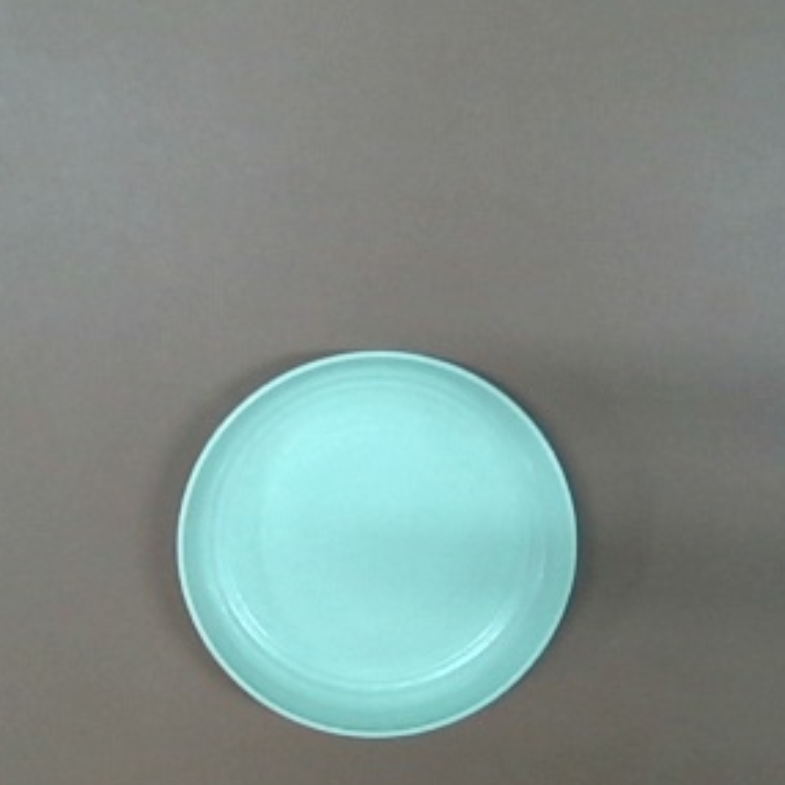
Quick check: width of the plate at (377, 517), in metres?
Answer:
0.199
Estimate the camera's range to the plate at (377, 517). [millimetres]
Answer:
554
